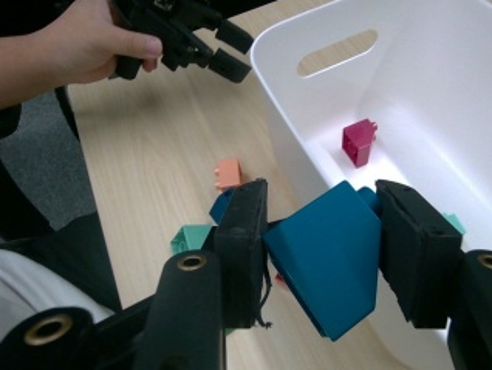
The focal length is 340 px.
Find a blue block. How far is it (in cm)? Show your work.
Location: (322, 242)
Edges: (308, 205), (373, 303)
Span in the image = √((373 − 308)² + (303 − 205)²) = 118 px
Physical span ≈ 3.1 cm
Distance = focal length × physical span / span in the image = 340 × 3.1 / 118 = 8.9 cm
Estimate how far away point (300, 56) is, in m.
0.280
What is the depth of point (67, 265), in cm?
38.1
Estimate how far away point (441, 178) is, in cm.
33.8
